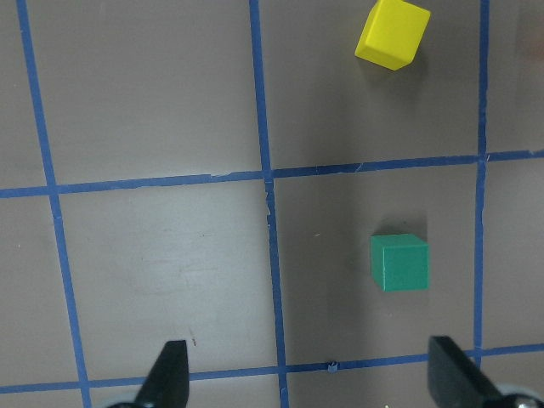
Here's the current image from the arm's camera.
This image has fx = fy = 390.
By how much, and which way, is the green block at (399,257) off to the side of the gripper?
[A] 117 mm right
[B] 117 mm left
Answer: [A] 117 mm right
How far off is the green block at (399,257) from whoever took this picture?
[A] 1370 mm
[B] 2502 mm
[C] 411 mm
[D] 750 mm
Answer: [C] 411 mm
Next target the yellow block at (393,30): what gripper-frame move gets the fingertips there?
[A] 99 mm left, 198 mm up, 237 mm forward
[B] 99 mm left, 198 mm down, 237 mm forward
[C] 99 mm right, 198 mm up, 237 mm forward
[D] 99 mm right, 198 mm down, 237 mm forward
Answer: [C] 99 mm right, 198 mm up, 237 mm forward
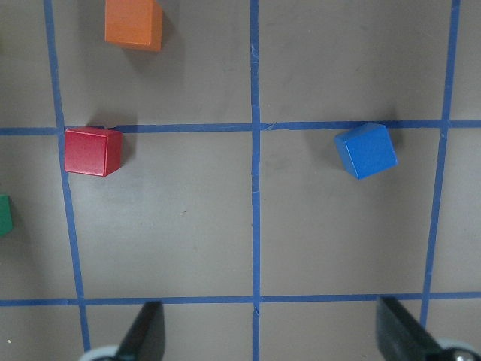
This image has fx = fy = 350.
By how much, and which way, is the red block at (92,148) off to the side of the gripper?
[A] 182 mm left
[B] 182 mm right
Answer: [A] 182 mm left
How far off is the green block at (5,216) from whoever took this picture?
[A] 453 mm
[B] 851 mm
Answer: [A] 453 mm
